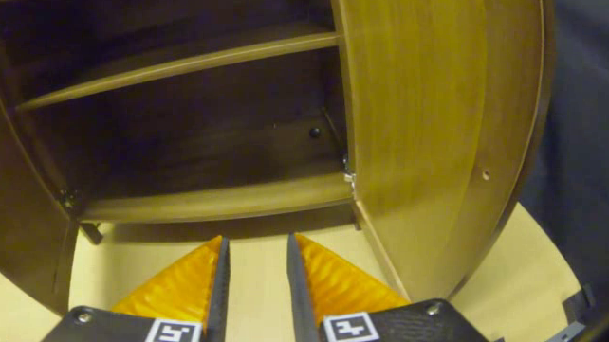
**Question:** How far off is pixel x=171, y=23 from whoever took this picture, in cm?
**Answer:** Roughly 28.1 cm.

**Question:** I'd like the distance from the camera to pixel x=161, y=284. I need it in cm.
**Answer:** It's roughly 10.0 cm from the lens.

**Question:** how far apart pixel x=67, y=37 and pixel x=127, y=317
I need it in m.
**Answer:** 0.321 m or so.

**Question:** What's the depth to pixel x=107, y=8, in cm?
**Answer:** Approximately 24.2 cm.

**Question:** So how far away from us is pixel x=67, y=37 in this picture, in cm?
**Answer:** 21.7 cm.

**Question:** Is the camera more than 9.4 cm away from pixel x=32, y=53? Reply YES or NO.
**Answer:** YES

